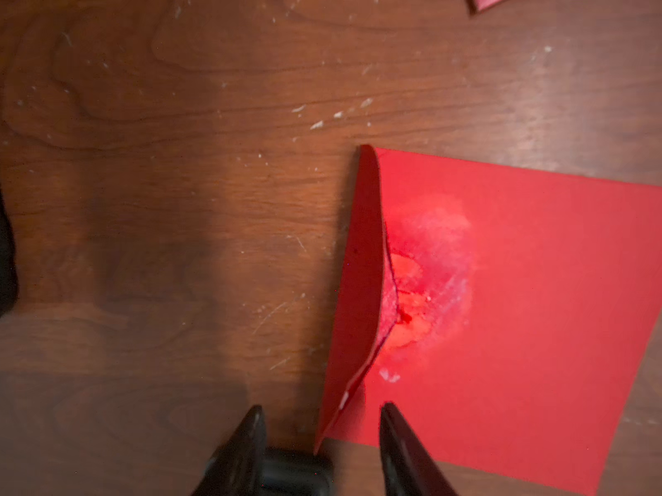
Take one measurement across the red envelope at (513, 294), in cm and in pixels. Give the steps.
Physical span ~ 14.9 cm
Endpoints: (485, 470), (533, 170)
Span in pixels = sqrt((533 - 485)**2 + (470 - 170)**2) = 304 px
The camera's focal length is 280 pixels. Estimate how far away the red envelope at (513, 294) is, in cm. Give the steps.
Depth = focal length * physical span / span in pixels = 280 * 14.9 / 304 = 13.7 cm
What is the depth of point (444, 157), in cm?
14.5
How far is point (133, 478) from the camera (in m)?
0.198
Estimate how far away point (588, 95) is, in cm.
13.9
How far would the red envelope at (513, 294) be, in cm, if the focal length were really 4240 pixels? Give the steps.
Depth = focal length * physical span / span in pixels = 4240 * 14.9 / 304 = 207.8 cm
